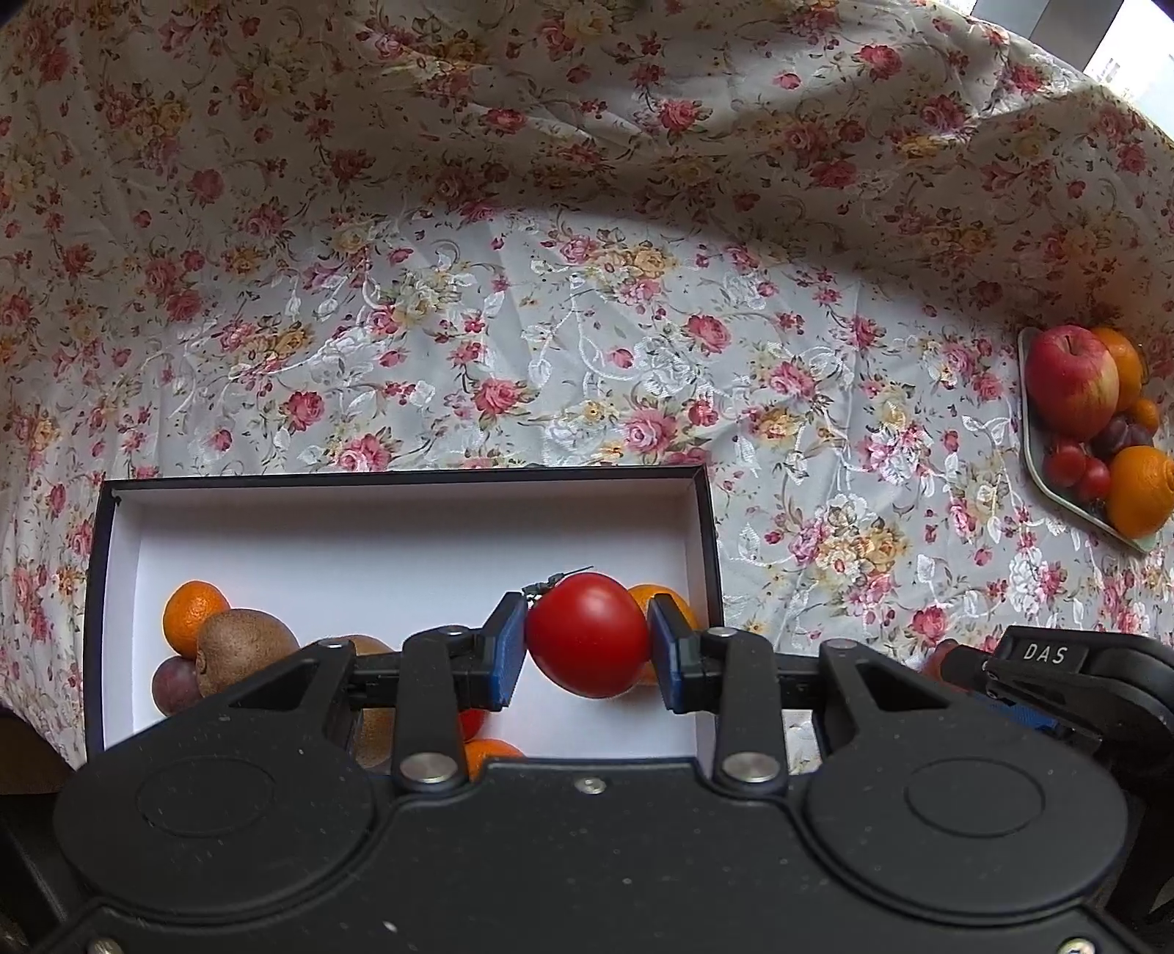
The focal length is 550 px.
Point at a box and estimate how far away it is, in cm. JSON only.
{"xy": [412, 514], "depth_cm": 25.0}
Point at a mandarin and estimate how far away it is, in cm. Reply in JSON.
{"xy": [191, 615], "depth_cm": 19.8}
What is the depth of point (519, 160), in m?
0.309
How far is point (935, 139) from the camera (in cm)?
23.0
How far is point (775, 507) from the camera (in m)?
0.262
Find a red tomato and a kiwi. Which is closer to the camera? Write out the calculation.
Red tomato: at (587, 635), depth ≈ 12.4 cm
Kiwi: at (245, 649), depth ≈ 18.5 cm
Comparison: 12.4 < 18.5
Closer to the camera: red tomato
